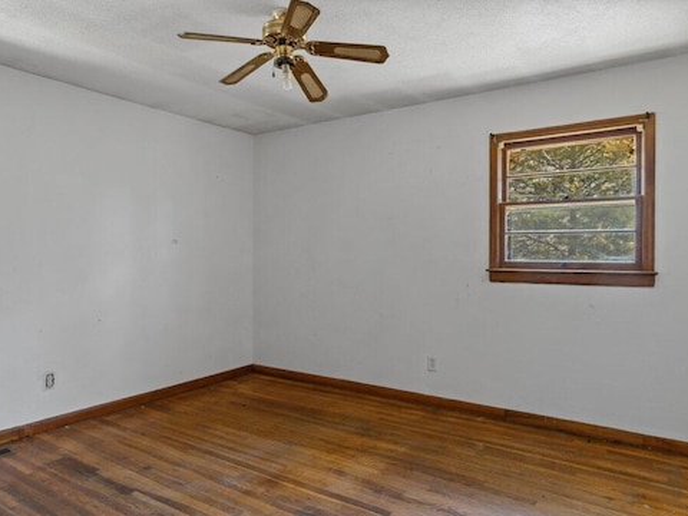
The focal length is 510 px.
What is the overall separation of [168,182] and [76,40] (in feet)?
5.62

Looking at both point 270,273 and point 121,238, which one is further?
point 270,273

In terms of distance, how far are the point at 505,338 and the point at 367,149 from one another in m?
2.08

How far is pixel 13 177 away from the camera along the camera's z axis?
137 inches

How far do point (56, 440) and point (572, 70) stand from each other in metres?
4.42

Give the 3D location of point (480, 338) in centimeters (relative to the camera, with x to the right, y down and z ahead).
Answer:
(111, 66, 412)

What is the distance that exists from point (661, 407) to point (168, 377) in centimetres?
389

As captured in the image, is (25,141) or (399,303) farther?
(399,303)

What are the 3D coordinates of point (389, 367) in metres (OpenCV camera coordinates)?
(0.41, 1.00, 4.61)

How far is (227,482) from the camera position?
2861 mm

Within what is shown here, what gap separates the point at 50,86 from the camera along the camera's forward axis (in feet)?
12.1

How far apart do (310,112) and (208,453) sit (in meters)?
3.01

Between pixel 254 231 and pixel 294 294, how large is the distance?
0.87m

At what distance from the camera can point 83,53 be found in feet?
10.5

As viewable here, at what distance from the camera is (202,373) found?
493cm

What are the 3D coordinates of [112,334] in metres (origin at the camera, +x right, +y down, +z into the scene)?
(-1.92, 0.63, 4.13)

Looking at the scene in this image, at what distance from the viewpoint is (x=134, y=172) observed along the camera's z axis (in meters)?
4.29

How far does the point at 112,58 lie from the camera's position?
10.7 feet

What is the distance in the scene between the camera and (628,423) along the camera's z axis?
3515 mm

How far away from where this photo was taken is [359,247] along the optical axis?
4.79 metres

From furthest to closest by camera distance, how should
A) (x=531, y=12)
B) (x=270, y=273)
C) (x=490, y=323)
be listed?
(x=270, y=273), (x=490, y=323), (x=531, y=12)

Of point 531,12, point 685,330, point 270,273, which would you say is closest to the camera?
point 531,12
